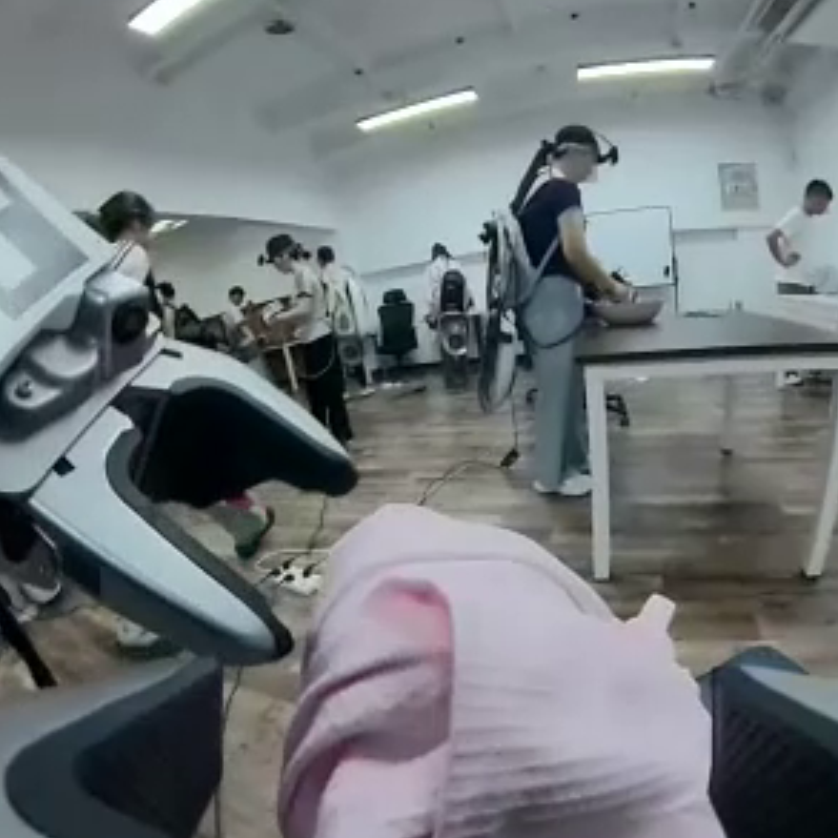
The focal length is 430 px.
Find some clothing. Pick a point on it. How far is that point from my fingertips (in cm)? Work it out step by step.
Where the fingertips would meet: pixel (430, 662), depth ≈ 10.7 cm
Clothing: pixel (553, 318), depth ≈ 171.1 cm
Ahead = object depth - fingertip depth = 171.1 - 10.7 = 160.4 cm
Right of the fingertips ≈ 40.4 cm
Down from the fingertips ≈ -63.6 cm
Total distance = √(ahead² + right² + down²) = √(160.4² + 40.4² + (-63.6)²) = 177.2 cm
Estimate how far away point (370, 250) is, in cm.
513.0
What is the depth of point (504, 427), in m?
2.920
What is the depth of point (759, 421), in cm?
237.3
